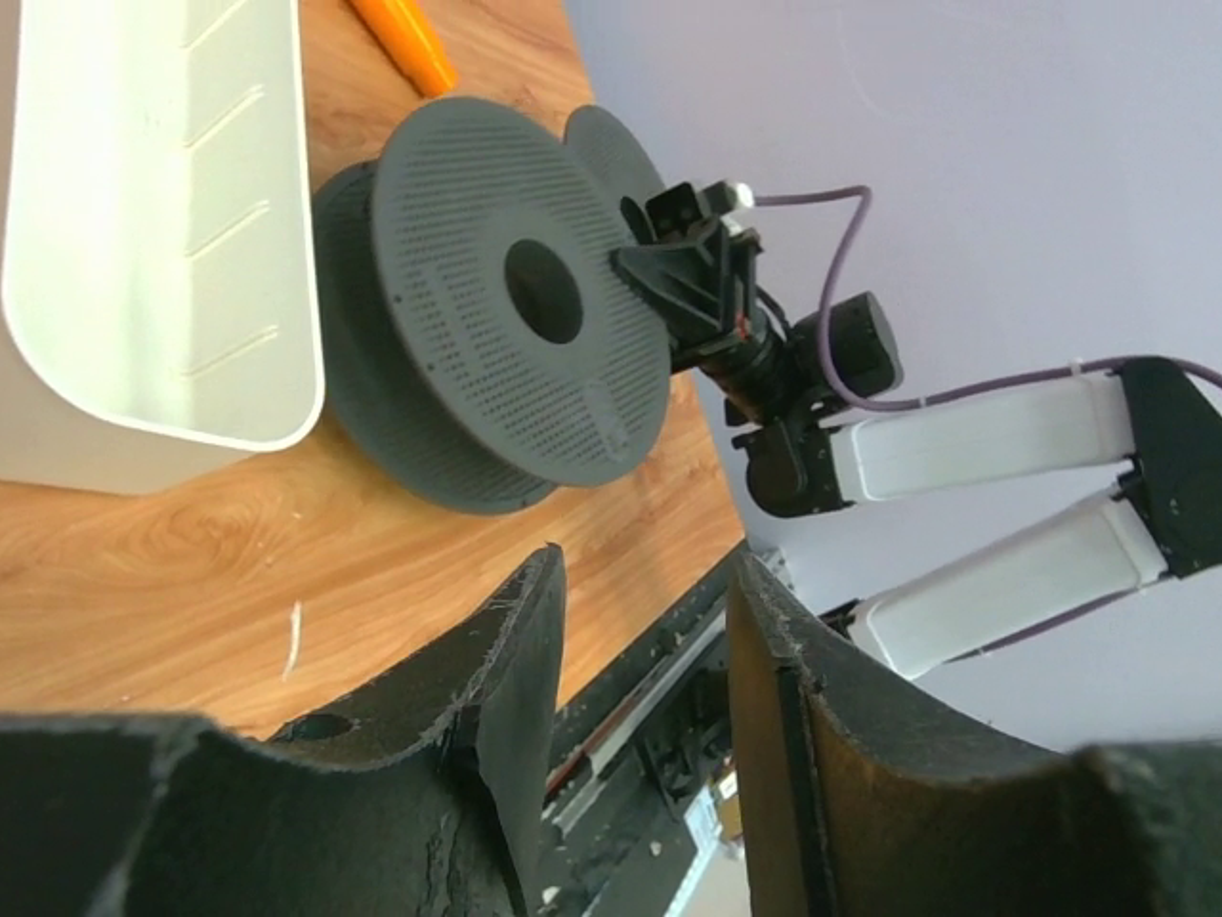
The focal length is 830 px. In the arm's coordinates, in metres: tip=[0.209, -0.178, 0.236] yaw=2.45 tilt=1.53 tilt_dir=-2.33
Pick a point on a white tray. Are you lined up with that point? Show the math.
White tray: pixel (105, 362)
Spot straight below the gripper: (11, 748)
Error right in the image ≈ -0.025 m (as if seen from straight overhead; perspective puts the point's pixel right of the landing spot)
Error up in the image ≈ 0.137 m
Image right, in the arm's axes = (cos(yaw), sin(yaw)) = (cos(2.45), sin(2.45)) = (-0.770, 0.638)
Image up, in the arm's axes = (-sin(yaw), cos(yaw)) = (-0.638, -0.770)
Move = error right * image right + error up * image up = -0.025 * (-0.770, 0.638) + 0.137 * (-0.638, -0.770) = (-0.068, -0.121) m
New position = tip + move = (0.209, -0.178) + (-0.068, -0.121) = (0.141, -0.299) m
Distance to move = sqrt((-0.068)^2 + (-0.121)^2) = 0.139 m
Lined up (within 0.02 m)? 0.139 >= 0.02, so no
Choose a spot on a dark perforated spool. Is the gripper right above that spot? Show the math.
Dark perforated spool: pixel (484, 190)
Spot straight below the gripper: (11, 748)
Error right in the image ≈ 0.054 m
Error up in the image ≈ 0.255 m
Image right, in the arm's axes = (cos(yaw), sin(yaw)) = (cos(2.45), sin(2.45)) = (-0.770, 0.638)
Image up, in the arm's axes = (-sin(yaw), cos(yaw)) = (-0.638, -0.770)
Move = error right * image right + error up * image up = 0.054 * (-0.770, 0.638) + 0.255 * (-0.638, -0.770) = (-0.204, -0.162) m
New position = tip + move = (0.209, -0.178) + (-0.204, -0.162) = (0.005, -0.340) m
Distance to move = sqrt((-0.204)^2 + (-0.162)^2) = 0.260 m
Lined up (within 0.02 m)? 0.260 >= 0.02, so no
